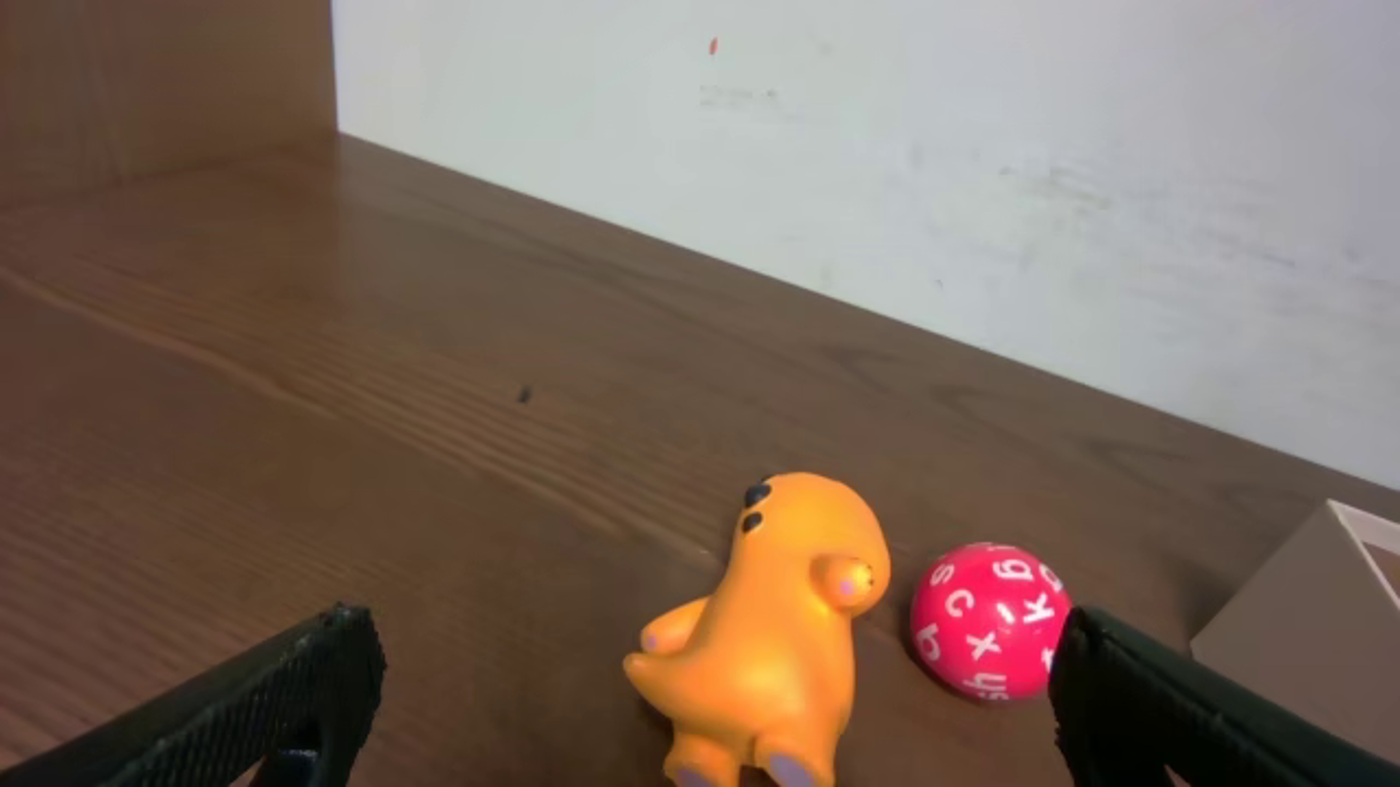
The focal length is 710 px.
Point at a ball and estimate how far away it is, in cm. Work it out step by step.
Location: (989, 613)
Edge pixels: (965, 691), (1009, 547)
Size in the image = sqrt((1009 - 965)^2 + (691 - 547)^2) = 151 px
Actual size: about 6.2 cm
Depth = focal length * actual size / size in the image = 710 * 6.2 / 151 = 29.2 cm
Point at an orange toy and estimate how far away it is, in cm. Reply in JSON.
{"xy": [747, 665], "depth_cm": 22.2}
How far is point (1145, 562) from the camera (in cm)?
41.0
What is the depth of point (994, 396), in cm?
53.5
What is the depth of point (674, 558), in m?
0.33
